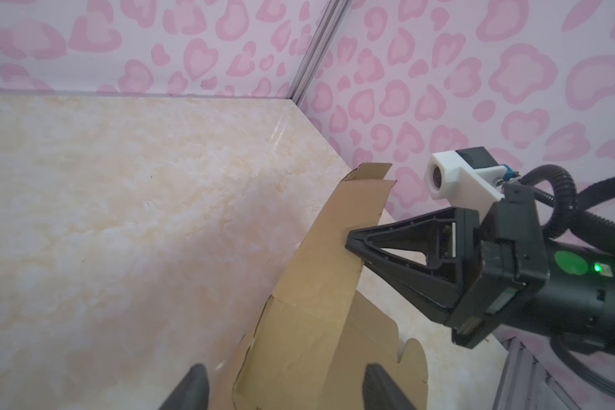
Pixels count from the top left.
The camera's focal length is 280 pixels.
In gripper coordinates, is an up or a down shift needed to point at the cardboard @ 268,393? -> Down.
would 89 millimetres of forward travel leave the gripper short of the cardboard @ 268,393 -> No.
